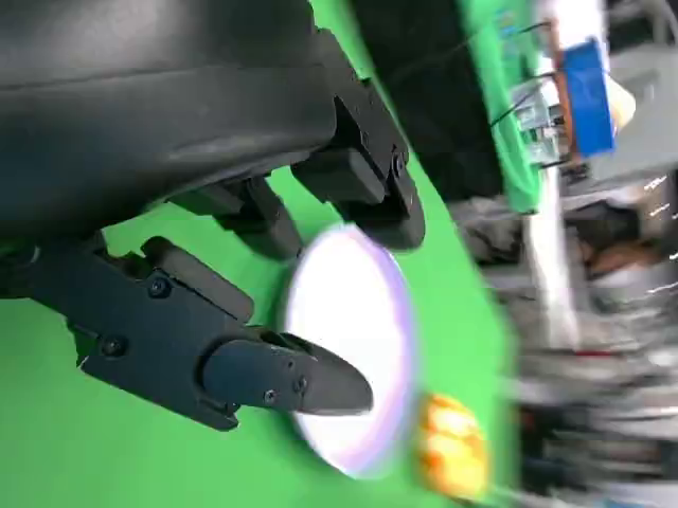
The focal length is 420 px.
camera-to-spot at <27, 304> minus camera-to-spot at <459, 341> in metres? roughly -0.468 meters
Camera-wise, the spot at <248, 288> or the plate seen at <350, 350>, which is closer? the spot at <248, 288>
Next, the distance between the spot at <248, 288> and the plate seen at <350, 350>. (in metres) roughly 0.127 meters
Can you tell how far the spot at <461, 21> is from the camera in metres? roughly 0.708 meters
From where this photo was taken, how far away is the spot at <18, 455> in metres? roughly 0.161 meters
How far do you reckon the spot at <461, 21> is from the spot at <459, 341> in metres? roughly 0.539 meters
